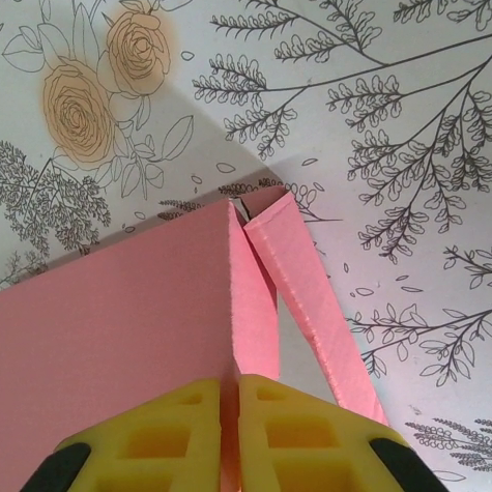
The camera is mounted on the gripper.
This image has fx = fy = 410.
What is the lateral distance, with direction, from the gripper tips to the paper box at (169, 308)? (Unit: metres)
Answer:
Left 0.018 m.
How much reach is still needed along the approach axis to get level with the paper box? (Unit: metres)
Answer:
0.035 m.
